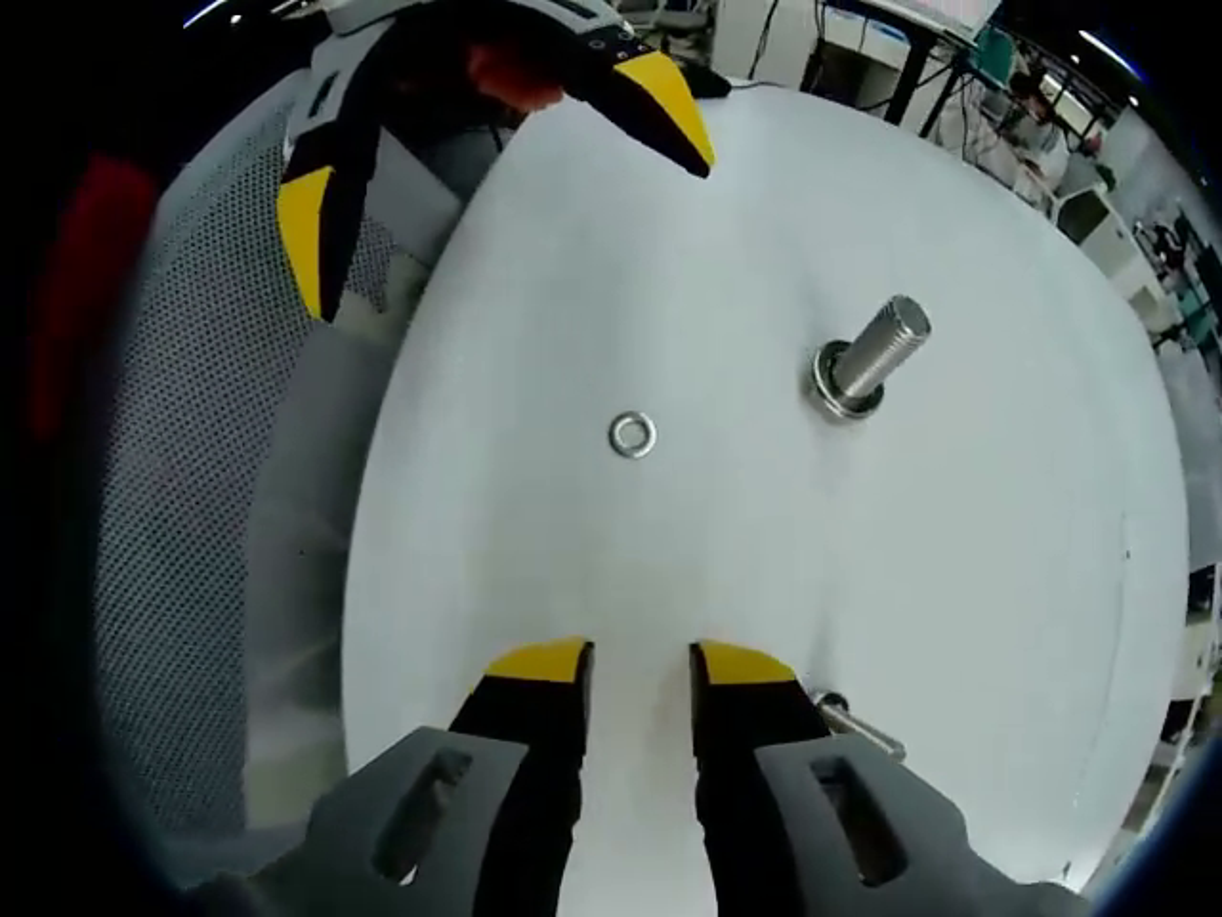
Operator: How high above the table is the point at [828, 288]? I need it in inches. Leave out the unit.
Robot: 0.0
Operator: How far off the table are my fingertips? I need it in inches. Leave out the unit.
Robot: 0.7
